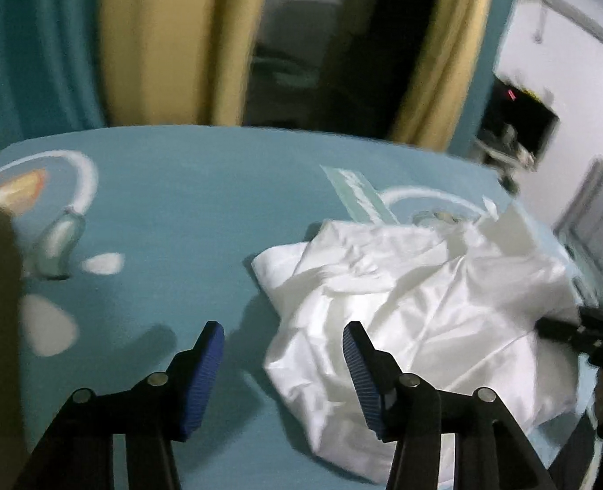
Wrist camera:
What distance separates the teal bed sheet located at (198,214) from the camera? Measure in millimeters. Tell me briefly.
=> Measured from the camera, the teal bed sheet located at (198,214) is 230 millimeters away.
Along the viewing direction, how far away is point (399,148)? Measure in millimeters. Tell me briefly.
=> The z-distance from the camera to point (399,148) is 480 millimeters.
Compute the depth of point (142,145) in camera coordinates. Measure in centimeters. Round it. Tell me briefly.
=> Measured from the camera, point (142,145) is 29 centimeters away.
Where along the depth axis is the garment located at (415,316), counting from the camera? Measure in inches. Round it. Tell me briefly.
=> The depth of the garment located at (415,316) is 7 inches.
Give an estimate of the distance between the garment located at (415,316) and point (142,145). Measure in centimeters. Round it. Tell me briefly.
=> The distance of the garment located at (415,316) from point (142,145) is about 36 centimeters.
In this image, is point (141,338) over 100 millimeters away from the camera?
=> yes
